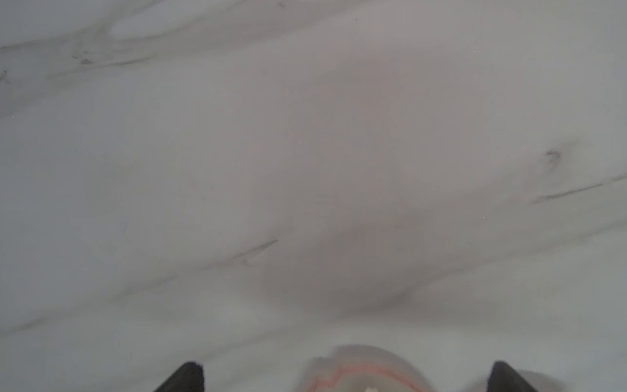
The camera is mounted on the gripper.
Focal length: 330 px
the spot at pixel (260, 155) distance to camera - 5.5 in
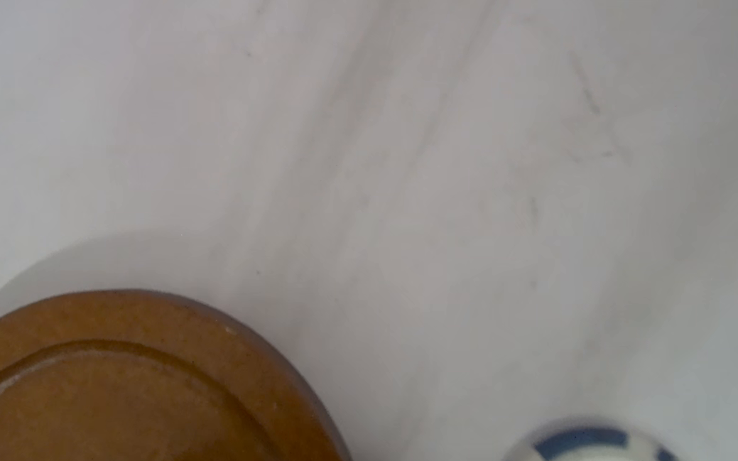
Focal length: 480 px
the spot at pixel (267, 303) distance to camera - 4.0 in
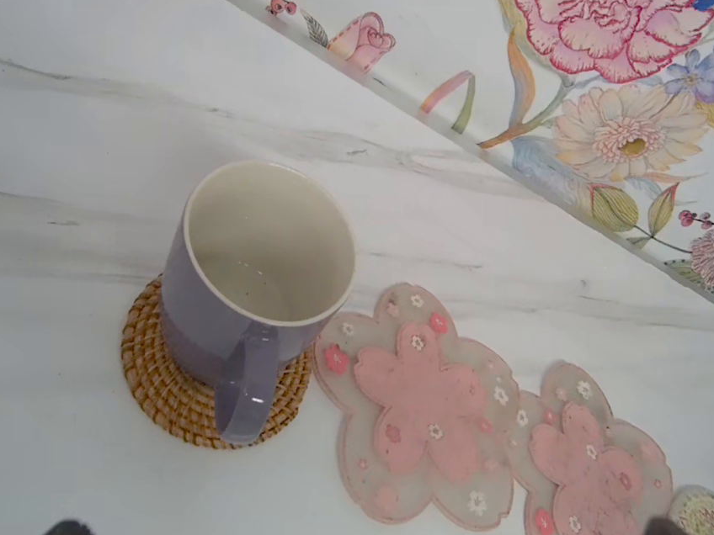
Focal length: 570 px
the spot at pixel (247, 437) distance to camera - 10.0 in
